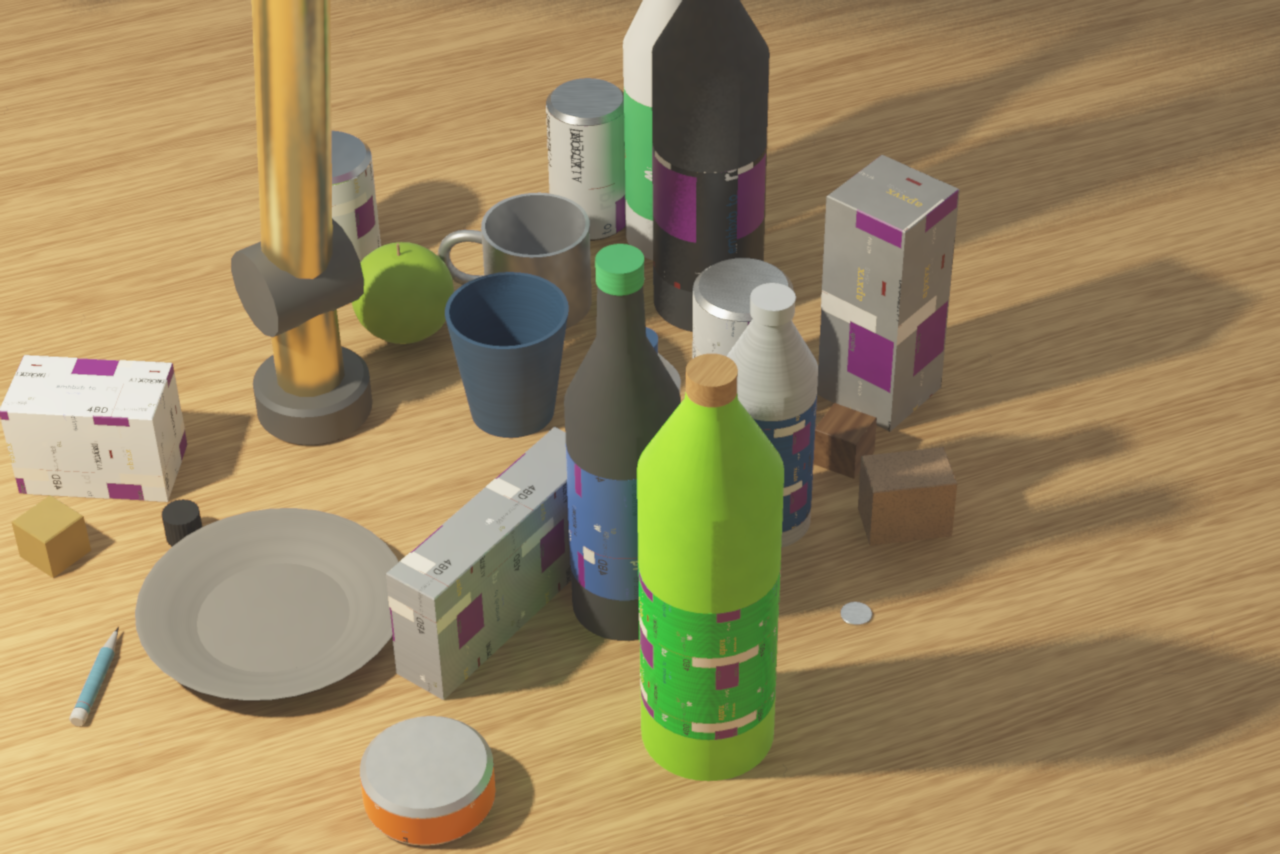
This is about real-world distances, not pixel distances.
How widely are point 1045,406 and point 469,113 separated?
2.012ft

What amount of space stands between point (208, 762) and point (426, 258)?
1.545 feet

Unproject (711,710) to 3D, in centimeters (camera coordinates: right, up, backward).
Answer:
(4.5, -17.9, -153.0)

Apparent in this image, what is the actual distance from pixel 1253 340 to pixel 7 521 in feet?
3.158

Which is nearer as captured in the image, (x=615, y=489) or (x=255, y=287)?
(x=615, y=489)

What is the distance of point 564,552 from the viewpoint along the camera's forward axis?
1689 mm

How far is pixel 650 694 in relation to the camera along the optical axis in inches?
61.08

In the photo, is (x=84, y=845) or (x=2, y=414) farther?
(x=2, y=414)

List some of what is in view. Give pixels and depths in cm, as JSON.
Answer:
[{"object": "bottle", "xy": [709, 581], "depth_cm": 145.5}, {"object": "can", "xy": [427, 780], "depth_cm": 153.3}]

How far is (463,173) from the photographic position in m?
2.090

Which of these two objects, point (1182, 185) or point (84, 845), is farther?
point (1182, 185)

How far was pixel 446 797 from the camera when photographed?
152.2 cm

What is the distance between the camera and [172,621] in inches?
65.89

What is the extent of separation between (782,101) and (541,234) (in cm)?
32.3

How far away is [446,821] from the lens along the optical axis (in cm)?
152.1

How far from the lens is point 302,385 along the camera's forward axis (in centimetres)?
180.8

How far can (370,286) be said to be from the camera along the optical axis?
1.871 m

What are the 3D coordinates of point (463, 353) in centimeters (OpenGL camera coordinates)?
(-12.9, 5.4, -177.8)
